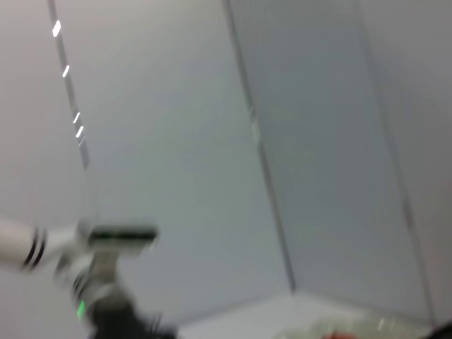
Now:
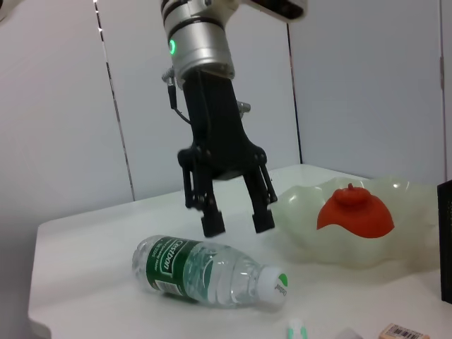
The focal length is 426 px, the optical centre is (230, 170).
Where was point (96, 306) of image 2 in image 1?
out of view
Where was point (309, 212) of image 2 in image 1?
out of view
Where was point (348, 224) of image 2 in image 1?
out of view
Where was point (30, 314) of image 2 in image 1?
out of view
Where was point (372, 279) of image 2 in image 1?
out of view
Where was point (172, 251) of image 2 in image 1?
out of view
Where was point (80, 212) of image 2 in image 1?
out of view
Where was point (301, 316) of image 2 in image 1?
out of view
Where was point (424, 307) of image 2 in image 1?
out of view
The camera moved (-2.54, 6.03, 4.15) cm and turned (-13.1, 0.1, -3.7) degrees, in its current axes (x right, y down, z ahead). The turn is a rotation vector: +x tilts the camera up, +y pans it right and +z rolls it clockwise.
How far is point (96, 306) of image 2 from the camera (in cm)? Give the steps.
In image 1: out of view, so can't triangulate
Depth ≈ 47.2 cm
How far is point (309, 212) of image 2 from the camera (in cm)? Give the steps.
In image 1: out of view, so can't triangulate
Depth ≈ 60.4 cm
